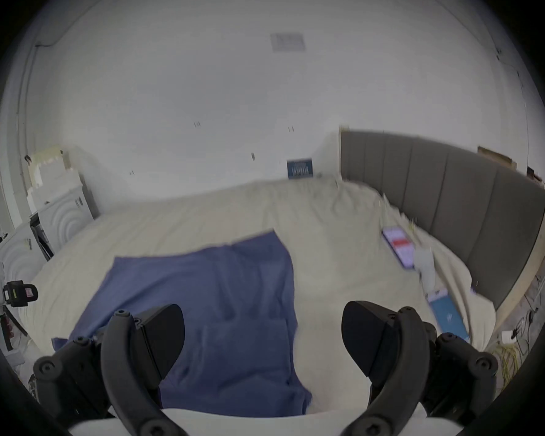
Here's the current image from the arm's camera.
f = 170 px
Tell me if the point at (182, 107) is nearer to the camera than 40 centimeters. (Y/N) N
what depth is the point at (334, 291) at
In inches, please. 13.7 inches
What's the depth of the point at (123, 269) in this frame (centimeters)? 43.7 centimeters
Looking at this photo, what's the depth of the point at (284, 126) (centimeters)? 104.3 centimeters
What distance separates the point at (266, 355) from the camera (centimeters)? 23.5 centimeters
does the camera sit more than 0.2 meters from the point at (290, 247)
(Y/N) Y
